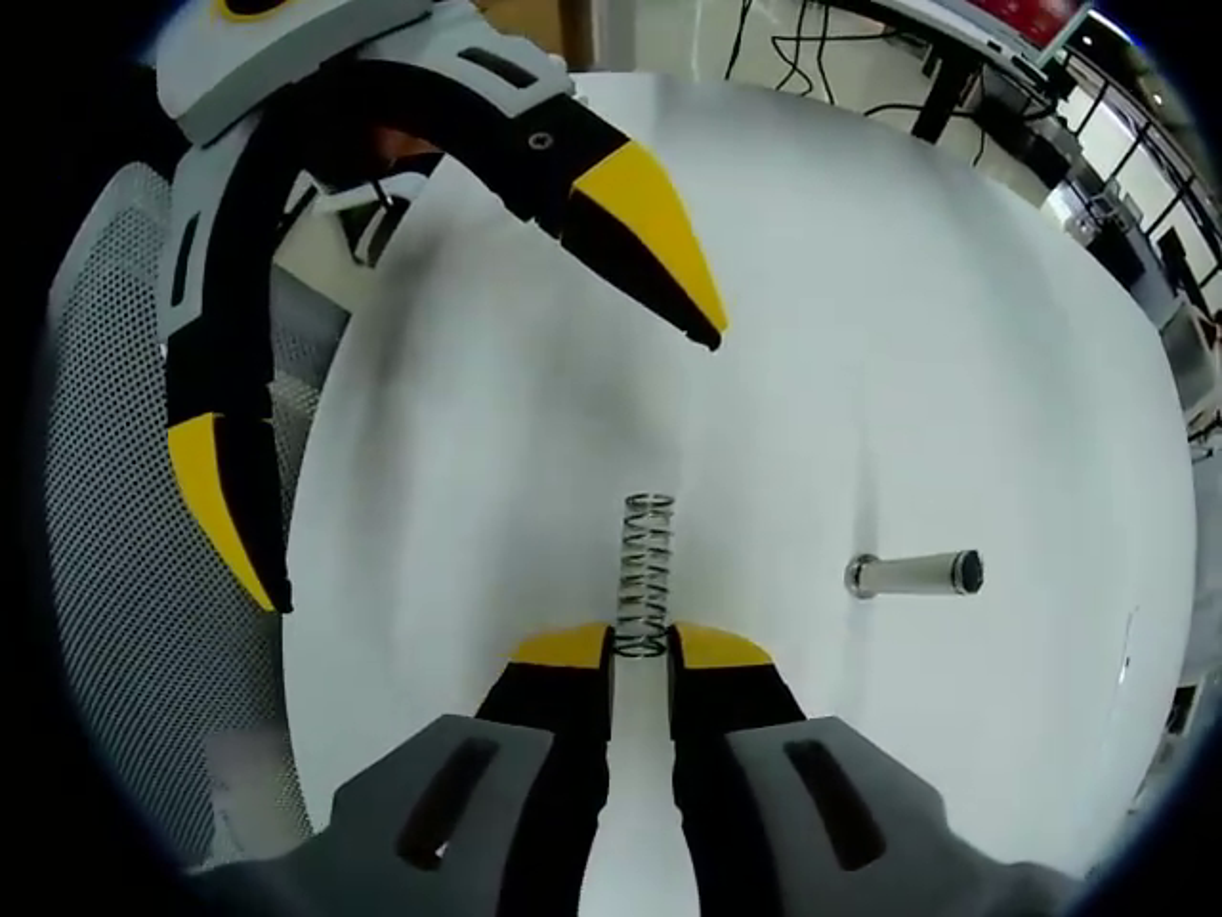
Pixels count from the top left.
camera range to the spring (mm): 125
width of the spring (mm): 16
